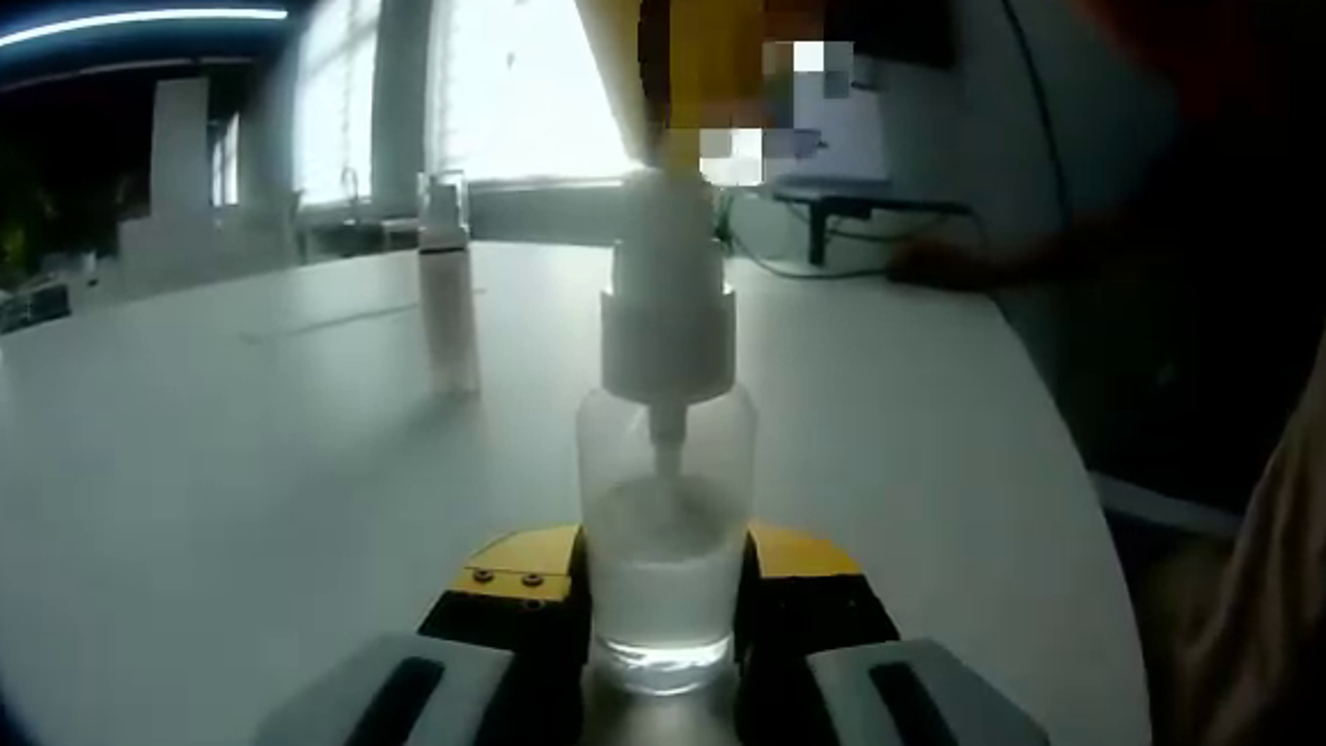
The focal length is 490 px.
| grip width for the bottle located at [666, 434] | 1.2 inches. |
